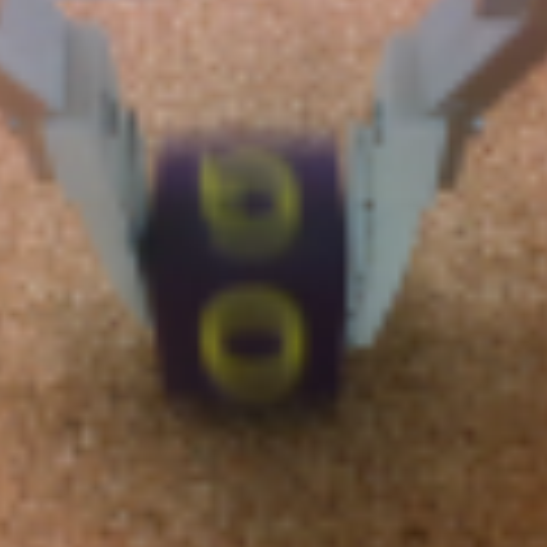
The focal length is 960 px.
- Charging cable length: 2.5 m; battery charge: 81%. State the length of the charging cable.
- The charging cable is 2.5 m long.
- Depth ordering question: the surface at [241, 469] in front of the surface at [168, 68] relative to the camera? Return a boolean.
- true
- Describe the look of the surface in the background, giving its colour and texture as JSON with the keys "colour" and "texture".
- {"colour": "tan brown", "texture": "speckled"}
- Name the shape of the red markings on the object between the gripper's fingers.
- The markings are yellow, and they're rounded rings.
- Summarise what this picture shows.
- A gripper with two pale grey fingers is around a dark purple block with yellow ring-shaped markings, above a speckled brown surface.
